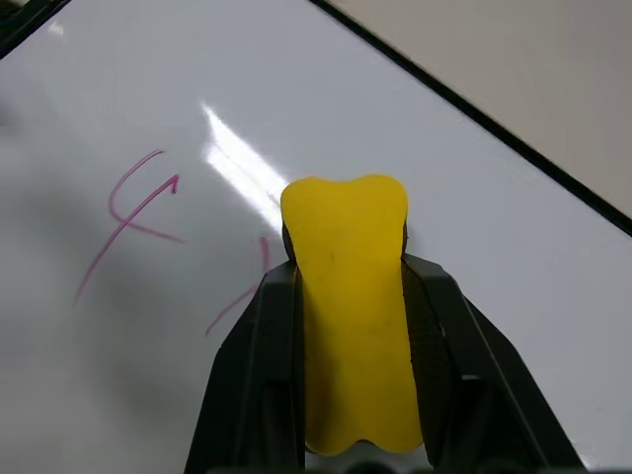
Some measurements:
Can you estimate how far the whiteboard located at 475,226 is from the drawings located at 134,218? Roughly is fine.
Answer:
Close to 5 in.
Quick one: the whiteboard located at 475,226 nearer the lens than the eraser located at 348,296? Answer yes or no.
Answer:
no
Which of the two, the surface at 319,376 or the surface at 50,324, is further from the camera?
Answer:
It would be the surface at 50,324.
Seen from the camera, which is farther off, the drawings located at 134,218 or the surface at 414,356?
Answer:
It would be the drawings located at 134,218.
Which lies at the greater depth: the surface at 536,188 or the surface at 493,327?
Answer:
The farther one is the surface at 536,188.
